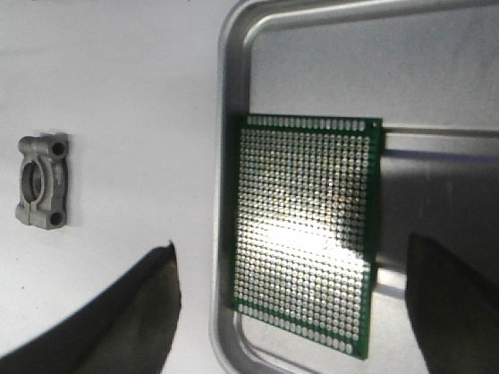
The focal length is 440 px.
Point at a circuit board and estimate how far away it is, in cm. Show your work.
Pixel: (308, 182)
Edges: (301, 335), (311, 116)
Apparent span = sqrt((311 - 301)^2 + (335 - 116)^2) = 219 px
Physical span ≈ 7.9 cm
Depth = focal length * physical span / apparent span = 440 * 7.9 / 219 = 15.9 cm
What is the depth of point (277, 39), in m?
0.165
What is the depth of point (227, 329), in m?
0.178
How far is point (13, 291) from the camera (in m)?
0.304
